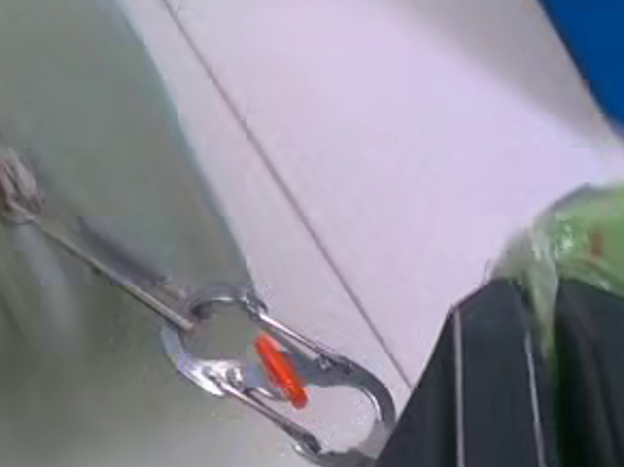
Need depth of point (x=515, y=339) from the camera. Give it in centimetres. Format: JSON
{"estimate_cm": 7.6}
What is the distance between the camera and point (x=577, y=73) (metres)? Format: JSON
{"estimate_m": 0.501}
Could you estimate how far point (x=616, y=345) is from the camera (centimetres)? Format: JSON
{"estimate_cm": 7.1}
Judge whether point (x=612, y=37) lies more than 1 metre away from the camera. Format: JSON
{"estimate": false}
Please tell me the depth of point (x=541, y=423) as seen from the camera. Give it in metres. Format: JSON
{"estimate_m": 0.067}
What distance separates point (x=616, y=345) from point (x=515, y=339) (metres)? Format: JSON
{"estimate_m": 0.009}
